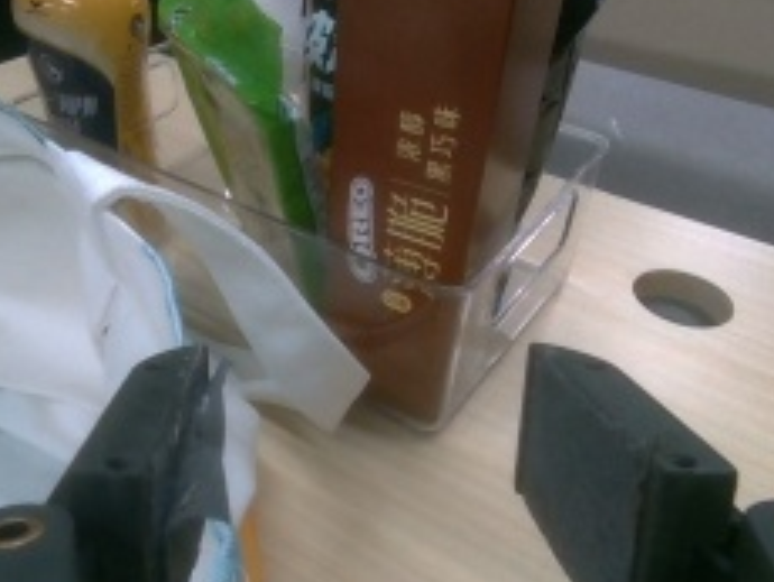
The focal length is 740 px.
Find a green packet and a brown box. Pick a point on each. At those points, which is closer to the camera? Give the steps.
Green packet: pixel (227, 38), depth ≈ 25.9 cm
Brown box: pixel (449, 11), depth ≈ 20.1 cm
Compare the depths: 20.1 < 25.9
Answer: brown box
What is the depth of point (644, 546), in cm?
7.3
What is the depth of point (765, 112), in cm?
211.5
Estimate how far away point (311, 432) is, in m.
0.309
